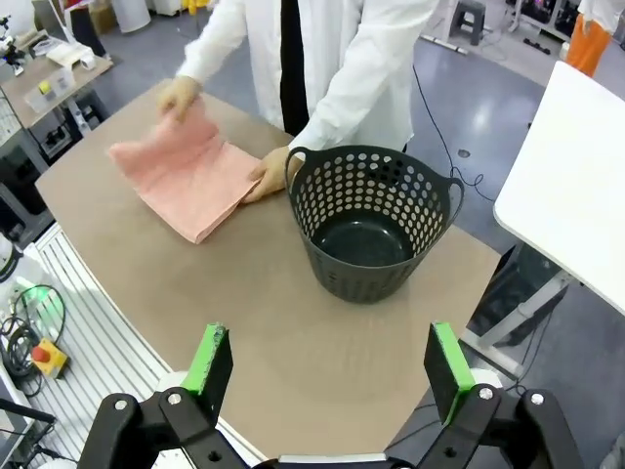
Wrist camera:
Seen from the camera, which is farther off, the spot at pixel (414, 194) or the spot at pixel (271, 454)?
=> the spot at pixel (414, 194)
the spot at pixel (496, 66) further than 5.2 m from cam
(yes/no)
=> no
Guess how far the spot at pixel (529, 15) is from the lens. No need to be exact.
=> 3.3 m
